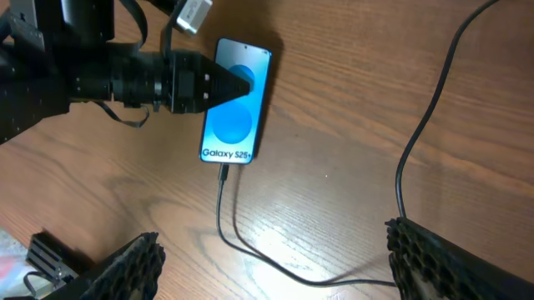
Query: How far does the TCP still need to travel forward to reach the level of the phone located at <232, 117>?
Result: I'd say 26.7 centimeters.
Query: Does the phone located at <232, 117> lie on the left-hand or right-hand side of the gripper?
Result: For the phone located at <232, 117>, it's left.
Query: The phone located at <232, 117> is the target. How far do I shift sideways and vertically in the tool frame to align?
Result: Shift 4.3 centimeters left and 3.9 centimeters down.
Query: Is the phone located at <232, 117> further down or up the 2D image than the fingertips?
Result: In the 2D image, the phone located at <232, 117> appears further up.
